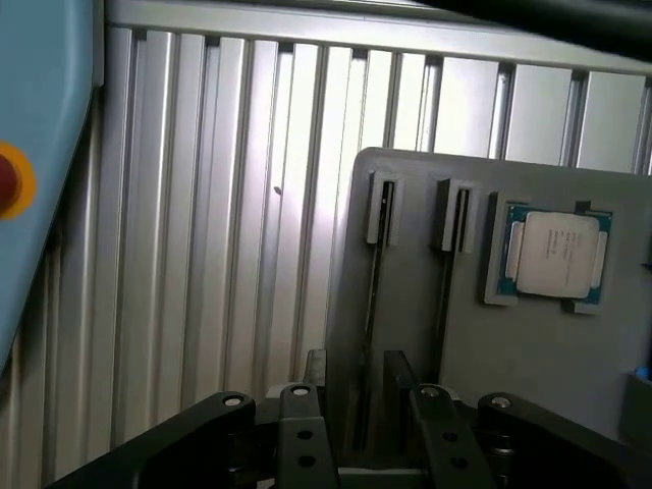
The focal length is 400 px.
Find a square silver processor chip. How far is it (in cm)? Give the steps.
Position in the image: (560, 241)
Edges: (553, 295), (563, 213)
Apparent size = sqrt((563 - 553)**2 + (295 - 213)**2) = 83 px
Physical size ~ 4.2 cm
Distance = focal length * physical size / apparent size = 400 * 4.2 / 83 = 20.2 cm
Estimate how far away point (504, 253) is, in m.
0.203
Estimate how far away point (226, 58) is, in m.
0.217
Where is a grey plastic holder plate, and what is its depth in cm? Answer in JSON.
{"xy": [564, 361], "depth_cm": 21.8}
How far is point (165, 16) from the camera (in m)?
0.215
